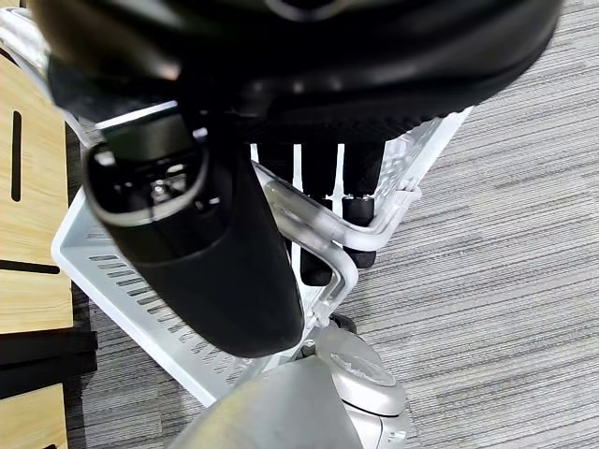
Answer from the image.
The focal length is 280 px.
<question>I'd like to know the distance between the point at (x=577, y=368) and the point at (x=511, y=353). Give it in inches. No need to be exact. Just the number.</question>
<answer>5</answer>
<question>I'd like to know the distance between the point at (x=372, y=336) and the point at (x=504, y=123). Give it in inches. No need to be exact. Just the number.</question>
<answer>22</answer>
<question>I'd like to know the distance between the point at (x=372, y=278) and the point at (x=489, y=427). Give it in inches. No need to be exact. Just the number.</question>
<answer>13</answer>
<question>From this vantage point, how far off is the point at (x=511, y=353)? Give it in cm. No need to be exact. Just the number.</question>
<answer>53</answer>
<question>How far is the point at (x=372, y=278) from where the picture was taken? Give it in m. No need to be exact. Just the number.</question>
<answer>0.59</answer>
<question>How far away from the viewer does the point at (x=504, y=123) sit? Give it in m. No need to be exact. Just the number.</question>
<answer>0.63</answer>
